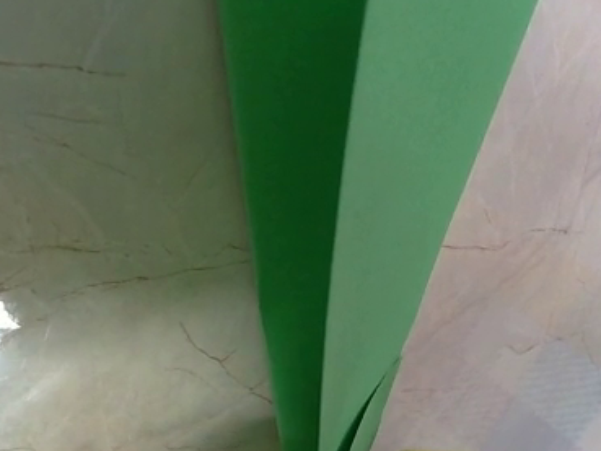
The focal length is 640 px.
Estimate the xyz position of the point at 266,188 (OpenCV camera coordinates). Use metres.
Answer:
(-0.006, -0.006, 0.111)

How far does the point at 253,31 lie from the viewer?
0.096 metres

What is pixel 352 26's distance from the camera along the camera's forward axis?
4.03 inches

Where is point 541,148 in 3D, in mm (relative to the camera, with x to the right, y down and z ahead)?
(64, -20, 170)

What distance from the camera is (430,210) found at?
139mm

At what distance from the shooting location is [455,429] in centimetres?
22.8

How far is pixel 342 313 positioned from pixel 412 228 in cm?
2.6

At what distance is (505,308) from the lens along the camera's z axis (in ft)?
0.671

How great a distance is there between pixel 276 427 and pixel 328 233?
61 millimetres

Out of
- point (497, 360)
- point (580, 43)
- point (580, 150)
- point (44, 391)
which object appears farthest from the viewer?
point (497, 360)

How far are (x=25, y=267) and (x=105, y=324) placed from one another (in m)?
0.018

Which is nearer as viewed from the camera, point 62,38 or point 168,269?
point 62,38

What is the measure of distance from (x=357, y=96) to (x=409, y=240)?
0.040 metres

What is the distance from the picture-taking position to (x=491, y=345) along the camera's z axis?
0.213 metres

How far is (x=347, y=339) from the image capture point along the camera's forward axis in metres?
0.127

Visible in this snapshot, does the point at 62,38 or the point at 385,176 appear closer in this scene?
the point at 62,38

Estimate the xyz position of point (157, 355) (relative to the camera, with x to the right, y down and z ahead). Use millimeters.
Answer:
(-26, 24, 116)

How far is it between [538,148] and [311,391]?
0.094 m

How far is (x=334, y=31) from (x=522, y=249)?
4.54 inches

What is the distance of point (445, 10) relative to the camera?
0.382ft

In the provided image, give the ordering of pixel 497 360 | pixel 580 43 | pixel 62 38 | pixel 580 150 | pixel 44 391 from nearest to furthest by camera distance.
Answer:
pixel 62 38 → pixel 44 391 → pixel 580 43 → pixel 580 150 → pixel 497 360

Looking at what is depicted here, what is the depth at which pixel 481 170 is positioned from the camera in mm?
156

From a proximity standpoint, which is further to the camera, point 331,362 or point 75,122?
point 331,362
